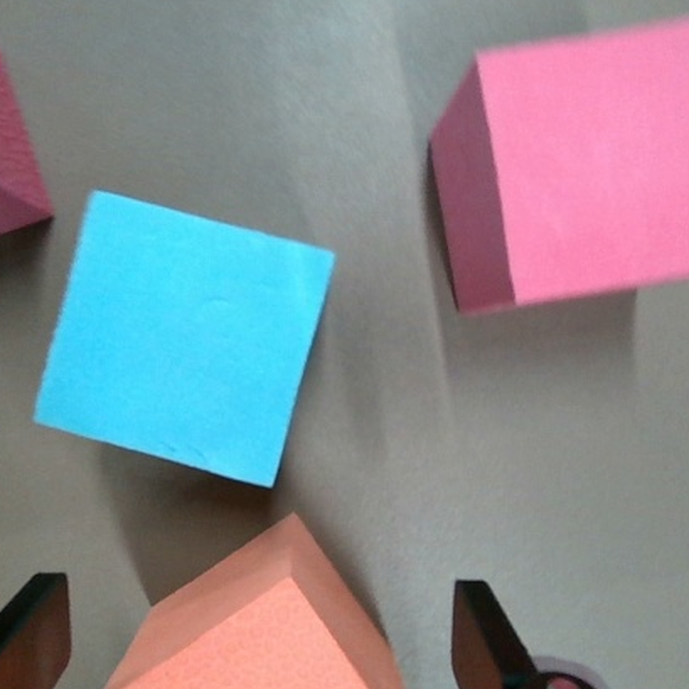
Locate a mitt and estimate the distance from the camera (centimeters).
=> Not in the image
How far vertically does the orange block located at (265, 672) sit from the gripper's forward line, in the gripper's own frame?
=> Down 1.2 cm
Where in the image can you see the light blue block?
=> (182, 339)
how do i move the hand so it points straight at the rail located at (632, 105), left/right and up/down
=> Rail not visible
